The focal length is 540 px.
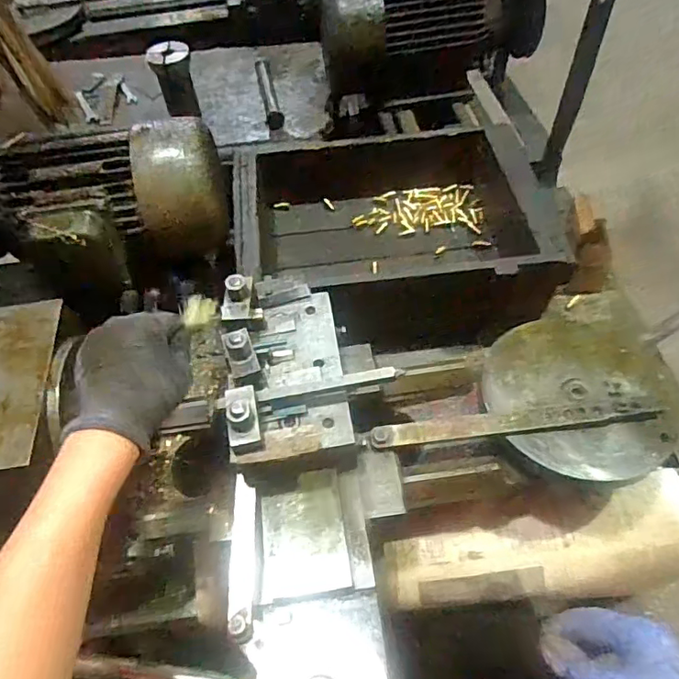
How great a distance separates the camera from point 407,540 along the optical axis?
586mm

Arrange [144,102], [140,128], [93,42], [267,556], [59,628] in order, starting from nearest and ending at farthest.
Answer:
[59,628] → [267,556] → [140,128] → [144,102] → [93,42]

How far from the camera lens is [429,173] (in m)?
0.912

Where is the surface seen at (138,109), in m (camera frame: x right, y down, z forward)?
(-0.352, -0.400, 0.944)

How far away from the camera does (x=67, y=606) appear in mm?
294

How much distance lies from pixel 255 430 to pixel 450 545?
270mm

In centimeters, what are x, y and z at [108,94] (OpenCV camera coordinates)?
(-43.5, -46.0, 101.8)

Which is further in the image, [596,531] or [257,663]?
[596,531]

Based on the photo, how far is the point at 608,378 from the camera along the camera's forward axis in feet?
1.846

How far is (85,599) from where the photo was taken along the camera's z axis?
0.309m

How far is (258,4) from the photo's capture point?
3.474ft

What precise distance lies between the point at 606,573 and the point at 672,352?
1194mm

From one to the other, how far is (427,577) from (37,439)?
0.409m

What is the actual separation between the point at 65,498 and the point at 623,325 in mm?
753

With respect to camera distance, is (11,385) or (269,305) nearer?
(11,385)

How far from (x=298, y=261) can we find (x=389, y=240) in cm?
14.6

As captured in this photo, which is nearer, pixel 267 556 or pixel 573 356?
pixel 267 556

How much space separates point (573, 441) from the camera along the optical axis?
20.38 inches

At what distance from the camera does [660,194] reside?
188.7 centimetres

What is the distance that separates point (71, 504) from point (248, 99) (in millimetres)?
825

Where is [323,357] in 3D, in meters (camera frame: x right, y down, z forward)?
(-0.016, 0.018, 0.531)

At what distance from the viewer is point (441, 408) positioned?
0.602 meters

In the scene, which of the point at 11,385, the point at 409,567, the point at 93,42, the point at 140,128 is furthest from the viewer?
the point at 93,42
